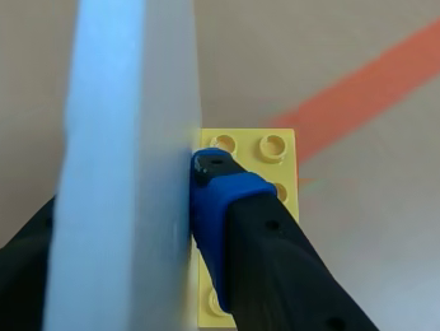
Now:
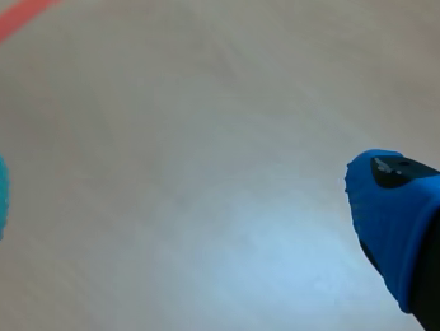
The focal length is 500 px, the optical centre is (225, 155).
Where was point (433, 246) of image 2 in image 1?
on the gripper
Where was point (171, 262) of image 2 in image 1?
out of view
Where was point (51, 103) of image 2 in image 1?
out of view
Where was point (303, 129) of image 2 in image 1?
out of view
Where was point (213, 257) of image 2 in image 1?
out of view
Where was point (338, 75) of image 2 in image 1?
out of view
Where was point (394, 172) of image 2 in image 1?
on the gripper
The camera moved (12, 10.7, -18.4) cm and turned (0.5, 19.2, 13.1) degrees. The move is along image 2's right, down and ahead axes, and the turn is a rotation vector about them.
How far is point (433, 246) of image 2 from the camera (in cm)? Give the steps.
Same point in image 1: it moves with the camera, so can't triangulate
Depth by eye ≈ 9.4 cm
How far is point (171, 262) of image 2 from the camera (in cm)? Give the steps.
Same point in image 1: out of view, so can't triangulate
Depth by eye ≈ 33.6 cm
